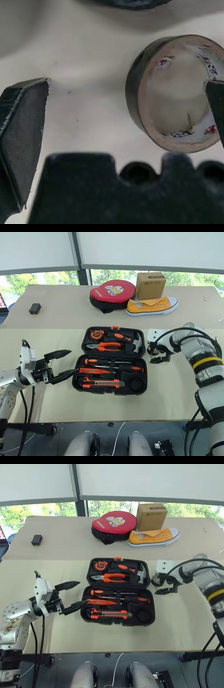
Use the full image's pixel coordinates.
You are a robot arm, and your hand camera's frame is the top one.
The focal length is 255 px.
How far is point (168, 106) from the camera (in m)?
0.120
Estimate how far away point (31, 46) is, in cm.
10.2
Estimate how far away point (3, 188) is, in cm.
6.7
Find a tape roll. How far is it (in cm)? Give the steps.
Position in the image: (182, 92)
Endpoints: (160, 145), (198, 35)
Size in the image = sqrt((198 - 160)**2 + (145 - 35)**2) = 116 px
Real size ~ 5.1 cm
Distance = focal length * real size / size in the image = 255 * 5.1 / 116 = 11.2 cm
